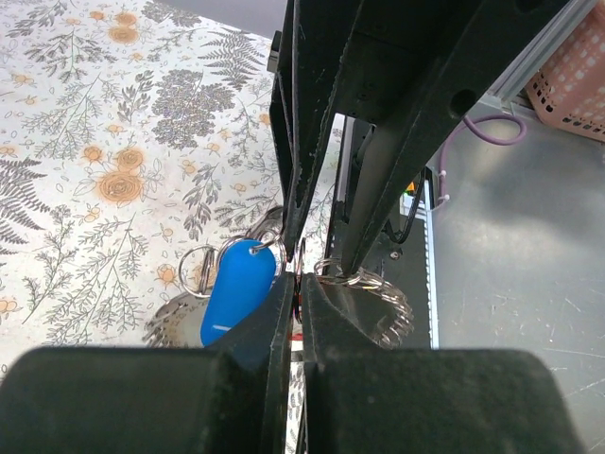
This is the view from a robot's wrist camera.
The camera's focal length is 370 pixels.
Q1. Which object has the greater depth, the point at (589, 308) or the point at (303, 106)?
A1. the point at (589, 308)

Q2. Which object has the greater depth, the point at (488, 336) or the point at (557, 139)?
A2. the point at (557, 139)

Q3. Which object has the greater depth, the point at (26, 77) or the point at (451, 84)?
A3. the point at (26, 77)

